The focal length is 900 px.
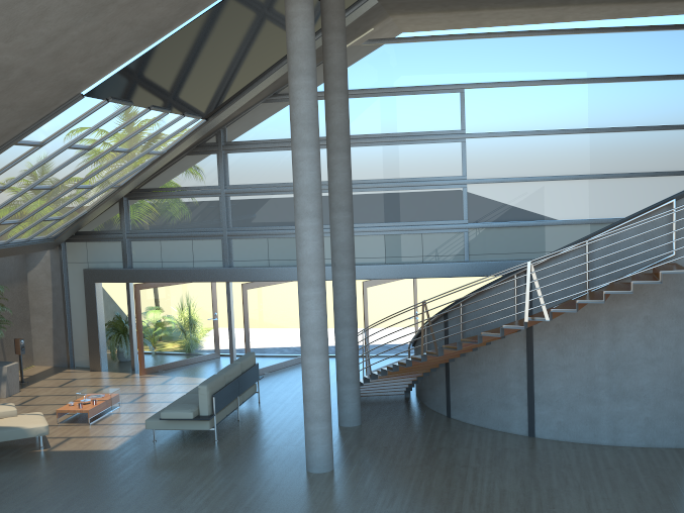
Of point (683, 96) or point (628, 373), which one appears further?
point (683, 96)

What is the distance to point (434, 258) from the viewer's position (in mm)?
17965

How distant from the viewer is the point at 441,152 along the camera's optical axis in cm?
1779

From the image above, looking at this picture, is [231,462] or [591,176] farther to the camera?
[591,176]

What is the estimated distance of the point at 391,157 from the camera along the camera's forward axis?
17925mm

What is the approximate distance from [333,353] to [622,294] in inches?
366

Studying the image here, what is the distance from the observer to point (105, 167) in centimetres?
1630

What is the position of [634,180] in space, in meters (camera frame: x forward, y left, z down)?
(17.64, -5.79, -1.51)

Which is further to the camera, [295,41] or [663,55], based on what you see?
[663,55]

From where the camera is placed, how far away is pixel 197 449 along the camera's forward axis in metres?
13.5

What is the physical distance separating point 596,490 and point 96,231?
505 inches

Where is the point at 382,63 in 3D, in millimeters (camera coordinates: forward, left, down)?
(17810, -802, -3824)

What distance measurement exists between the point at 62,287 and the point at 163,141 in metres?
5.40

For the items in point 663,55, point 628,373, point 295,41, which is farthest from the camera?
point 663,55

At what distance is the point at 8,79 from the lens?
10537 mm

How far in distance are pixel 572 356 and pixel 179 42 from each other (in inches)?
279

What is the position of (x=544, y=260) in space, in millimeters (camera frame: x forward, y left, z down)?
(11643, -2636, 47)

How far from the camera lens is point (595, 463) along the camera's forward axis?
473 inches

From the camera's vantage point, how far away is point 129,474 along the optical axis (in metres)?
12.4

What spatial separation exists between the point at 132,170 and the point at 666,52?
1068 cm

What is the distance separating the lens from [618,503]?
10.5 m

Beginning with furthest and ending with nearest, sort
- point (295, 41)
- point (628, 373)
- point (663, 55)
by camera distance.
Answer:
point (663, 55) → point (628, 373) → point (295, 41)

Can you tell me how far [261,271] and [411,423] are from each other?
5404 millimetres
